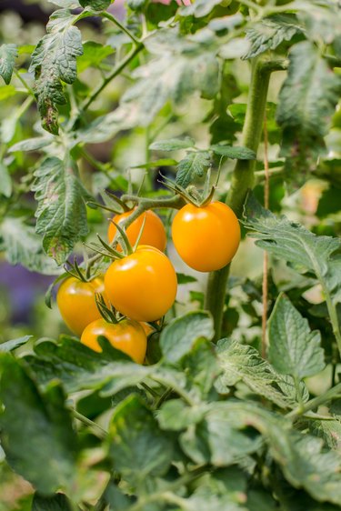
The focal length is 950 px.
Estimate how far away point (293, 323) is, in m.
0.511
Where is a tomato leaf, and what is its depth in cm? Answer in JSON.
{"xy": [55, 65], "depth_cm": 56.3}
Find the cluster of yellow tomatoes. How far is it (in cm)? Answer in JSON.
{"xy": [147, 275], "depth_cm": 55.4}
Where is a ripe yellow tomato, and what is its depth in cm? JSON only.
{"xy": [142, 284], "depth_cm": 55.2}
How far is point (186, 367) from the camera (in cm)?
47.6
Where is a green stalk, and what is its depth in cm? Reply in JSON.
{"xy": [240, 179], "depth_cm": 63.6}
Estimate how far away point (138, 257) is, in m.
0.559
